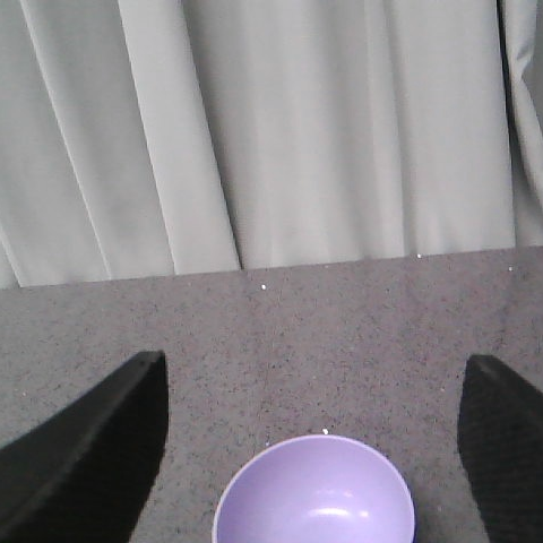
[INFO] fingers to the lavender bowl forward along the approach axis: 23.1 cm
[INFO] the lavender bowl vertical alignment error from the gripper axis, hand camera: down: 25.1 cm
